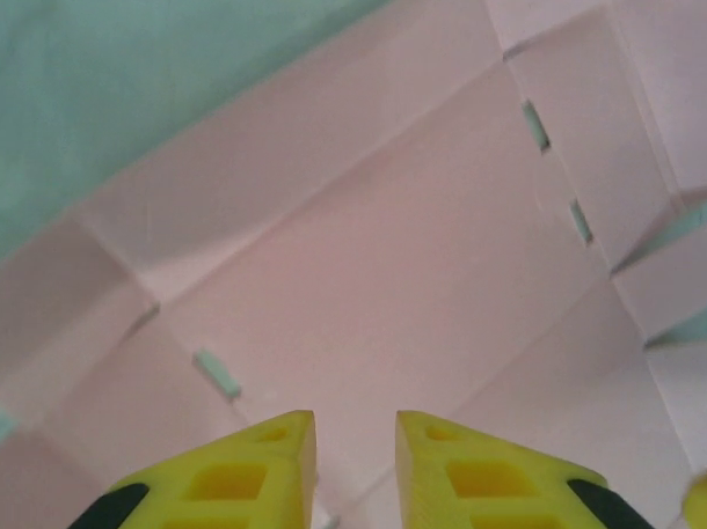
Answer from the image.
**Question:** Distance of the spot at (519, 436) from camera < 300 mm?
**Answer:** yes

**Question:** What depth would a depth sensor at the camera report for the spot at (90, 498)? A rough figure will do.
**Answer:** about 139 mm

**Question:** camera distance: the spot at (684, 16) less than the spot at (49, 292)?
**Answer:** no

**Question:** How far are the spot at (384, 521) and the spot at (348, 288) from each other? A rough figure will do.
**Answer:** about 94 mm

**Question:** what is distance of the spot at (257, 169) to the camera
A rough figure will do.
**Answer:** about 141 mm

**Question:** For this image, determine the depth of the spot at (348, 288). A rough figure will do.
**Answer:** about 156 mm

**Question:** I'd like to know the distance between the spot at (90, 498) and the spot at (684, 16). A rough figure will do.
**Answer:** about 286 mm

**Question:** depth of the spot at (384, 521)
A rough figure will do.
**Answer:** about 175 mm

